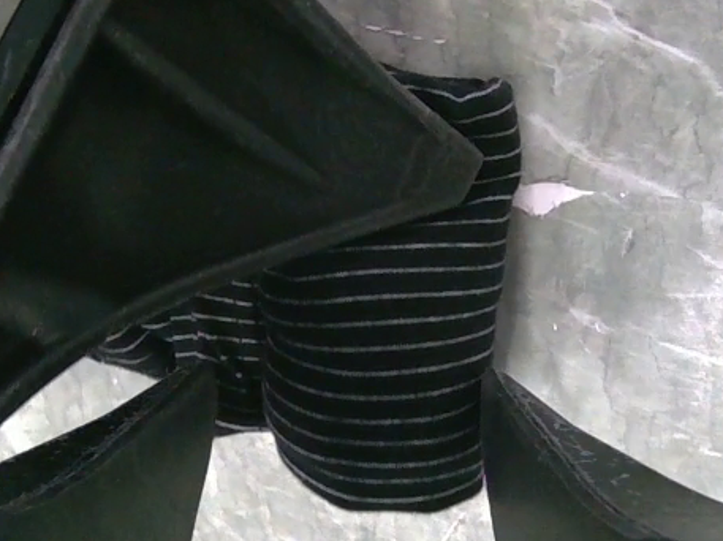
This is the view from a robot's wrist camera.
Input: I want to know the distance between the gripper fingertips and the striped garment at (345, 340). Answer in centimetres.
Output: 1 centimeter.
